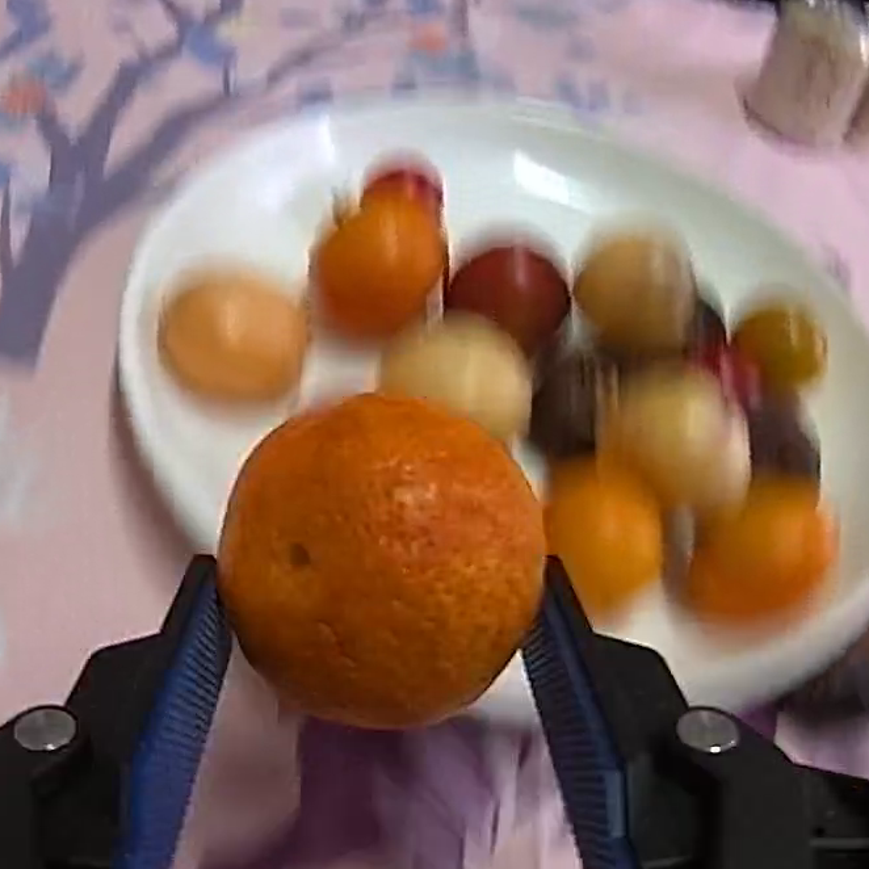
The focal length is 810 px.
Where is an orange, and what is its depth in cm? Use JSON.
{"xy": [381, 554], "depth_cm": 9.4}
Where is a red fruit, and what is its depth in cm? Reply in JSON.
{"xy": [512, 288], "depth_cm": 23.9}
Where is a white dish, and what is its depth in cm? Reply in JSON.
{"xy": [519, 168], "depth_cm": 32.5}
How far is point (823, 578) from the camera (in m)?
0.181
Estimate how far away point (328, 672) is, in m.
0.096
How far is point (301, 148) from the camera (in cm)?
29.4
